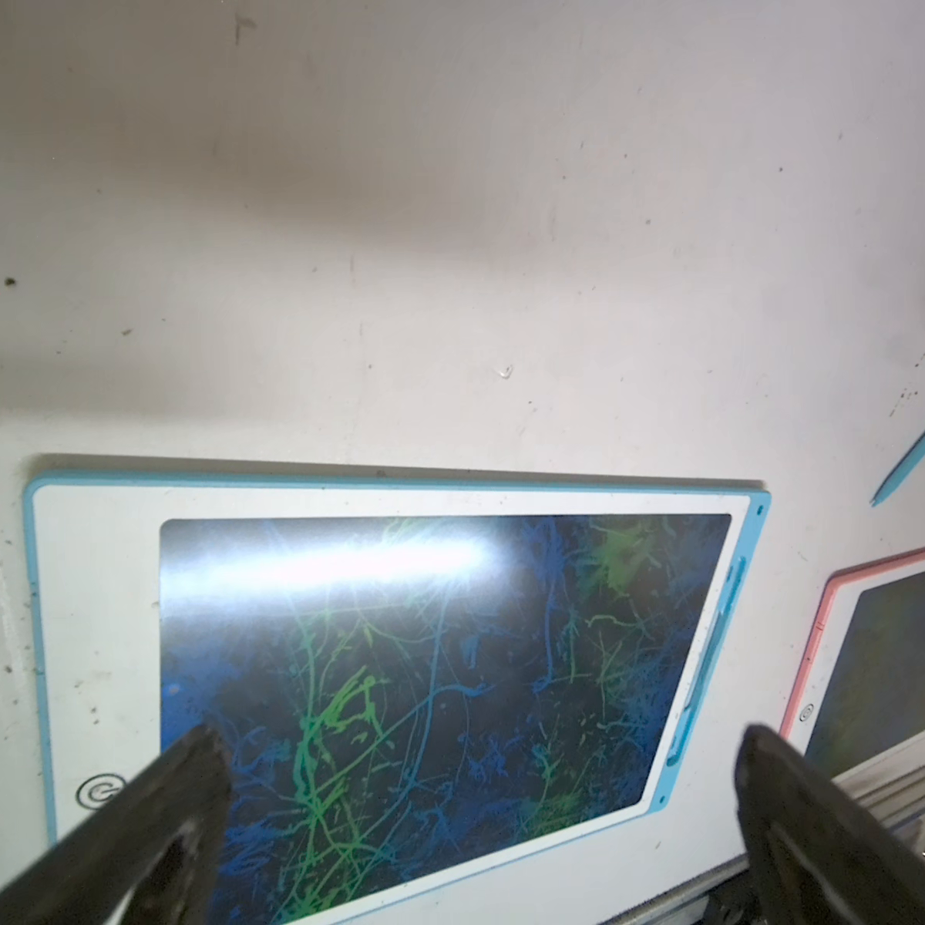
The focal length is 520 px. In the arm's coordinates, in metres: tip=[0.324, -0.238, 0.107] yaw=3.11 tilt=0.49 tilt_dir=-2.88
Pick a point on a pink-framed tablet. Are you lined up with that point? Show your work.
Pink-framed tablet: at (919, 618)
Spot straight below the gripper: (356, 539)
Offset right in the picture ≈ 0.400 m
Offset up in the picture ≈ -0.150 m
Picture right, in the arm's axes = (cos(yaw), sin(yaw)) = (cos(3.11), sin(3.11)) = (-1.000, 0.032)
Picture up, in the arm's axes = (-sin(yaw), cos(yaw)) = (-0.032, -1.000)
Move = offset right * picture right + offset up * picture up = 0.400 * (-1.000, 0.032) + (-0.150) * (-0.032, -1.000) = (-0.395, 0.163) m
Goal = tip + move = (0.324, -0.238) + (-0.395, 0.163) = (-0.071, -0.075) m
Length of the move = sqrt((-0.395)^2 + 0.163^2) = 0.427 m
Lined up (within 0.02 m)? 0.427 >= 0.02, so no
